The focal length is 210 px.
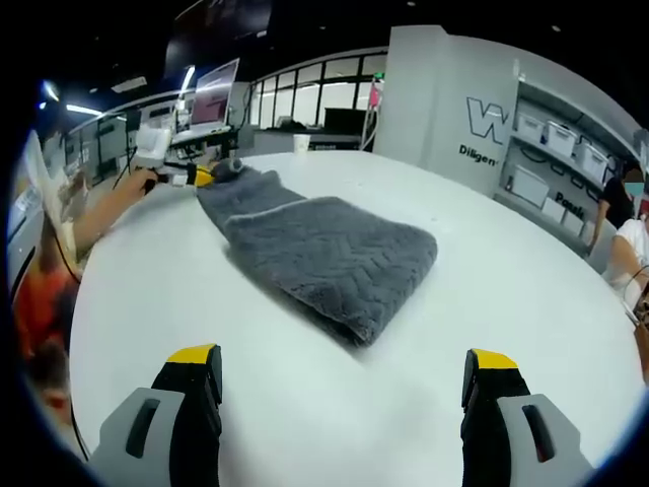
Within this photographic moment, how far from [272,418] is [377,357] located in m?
0.092

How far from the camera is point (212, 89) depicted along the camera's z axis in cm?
49.6

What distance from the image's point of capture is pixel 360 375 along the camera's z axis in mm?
138

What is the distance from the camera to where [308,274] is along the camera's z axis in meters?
0.189

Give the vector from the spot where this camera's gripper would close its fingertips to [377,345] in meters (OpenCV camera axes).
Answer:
(0.022, 0.020, 0.034)

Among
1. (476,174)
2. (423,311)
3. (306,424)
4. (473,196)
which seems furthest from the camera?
(476,174)

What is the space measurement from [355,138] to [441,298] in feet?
9.316

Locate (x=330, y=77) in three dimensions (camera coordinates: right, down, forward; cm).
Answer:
(-13.2, -357.6, 328.9)

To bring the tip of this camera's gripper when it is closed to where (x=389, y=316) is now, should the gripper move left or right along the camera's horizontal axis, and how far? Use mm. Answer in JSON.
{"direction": "right", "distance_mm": 33}

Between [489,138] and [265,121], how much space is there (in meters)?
5.514

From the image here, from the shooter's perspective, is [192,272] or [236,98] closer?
[192,272]

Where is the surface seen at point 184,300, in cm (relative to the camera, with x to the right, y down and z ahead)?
(-15.0, 4.7, 16.8)

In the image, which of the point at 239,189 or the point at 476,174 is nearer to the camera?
the point at 239,189

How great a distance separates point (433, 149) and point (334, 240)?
104.28 inches

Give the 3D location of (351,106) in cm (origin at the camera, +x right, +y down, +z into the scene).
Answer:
(27.7, -274.6, 332.1)

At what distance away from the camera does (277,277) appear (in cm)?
19.1

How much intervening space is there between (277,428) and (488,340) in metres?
0.206

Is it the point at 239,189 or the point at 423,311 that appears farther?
the point at 239,189

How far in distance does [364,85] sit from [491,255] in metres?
4.022

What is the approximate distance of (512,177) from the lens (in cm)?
148.4

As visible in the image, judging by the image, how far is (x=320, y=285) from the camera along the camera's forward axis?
0.172m

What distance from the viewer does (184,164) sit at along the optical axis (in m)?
0.338

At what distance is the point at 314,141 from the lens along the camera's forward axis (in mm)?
2230

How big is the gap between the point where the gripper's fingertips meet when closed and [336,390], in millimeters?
41

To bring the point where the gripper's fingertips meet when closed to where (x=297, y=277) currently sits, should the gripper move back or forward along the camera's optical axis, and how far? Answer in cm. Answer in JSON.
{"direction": "forward", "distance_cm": 5.9}

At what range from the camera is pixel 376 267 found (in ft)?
0.656

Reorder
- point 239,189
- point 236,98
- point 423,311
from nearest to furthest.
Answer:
point 423,311
point 239,189
point 236,98
